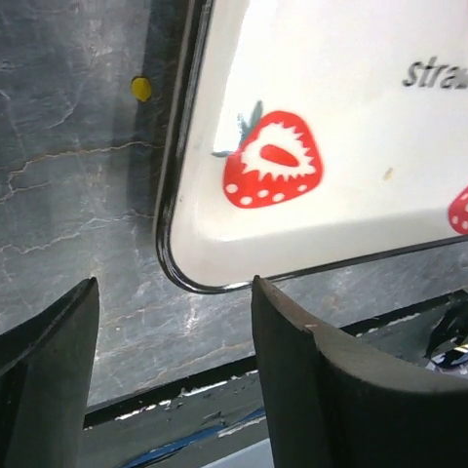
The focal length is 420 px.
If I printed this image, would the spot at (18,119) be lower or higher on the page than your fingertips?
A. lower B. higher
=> B
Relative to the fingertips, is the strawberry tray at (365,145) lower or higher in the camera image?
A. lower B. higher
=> B
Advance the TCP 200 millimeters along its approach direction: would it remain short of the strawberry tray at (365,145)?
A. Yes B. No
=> B
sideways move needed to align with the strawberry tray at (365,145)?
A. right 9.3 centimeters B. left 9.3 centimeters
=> A
